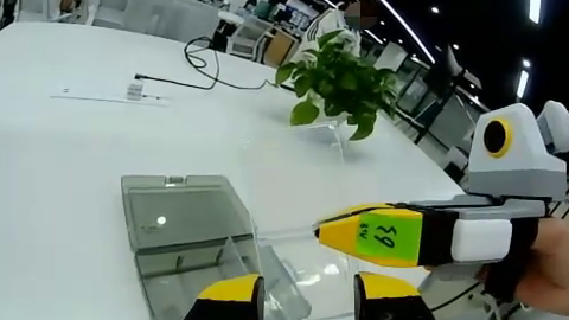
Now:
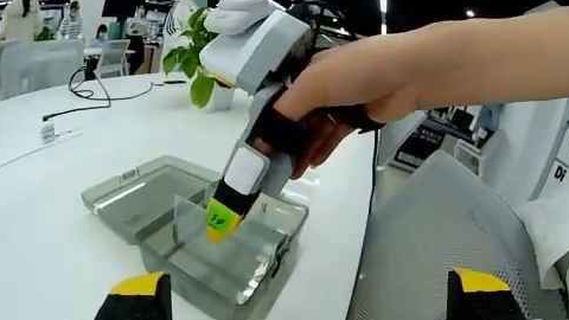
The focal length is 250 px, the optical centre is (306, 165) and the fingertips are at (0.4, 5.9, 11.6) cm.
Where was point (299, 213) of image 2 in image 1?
[305, 309]
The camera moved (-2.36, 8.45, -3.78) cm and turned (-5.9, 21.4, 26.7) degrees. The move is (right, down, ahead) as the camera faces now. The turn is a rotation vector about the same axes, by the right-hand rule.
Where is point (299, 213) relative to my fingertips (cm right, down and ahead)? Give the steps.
In image 1: (305, 309)
Lens distortion: too large to triangulate
Depth ≈ 29.1 cm
Right of the camera = (x − centre x) × depth ÷ focal length = (299 − 306) × 29.1 ÷ 250 = -0.8 cm
Down from the camera = (y − centre y) × depth ÷ focal length = (213 − 165) × 29.1 ÷ 250 = 5.6 cm
Offset = (right, down, depth) − fingertips = (-0.8, 5.6, 29.1) − (0.4, 5.9, 11.6) = (-1.2, -0.3, 17.5) cm
Would the fingertips close on that exact spot? no
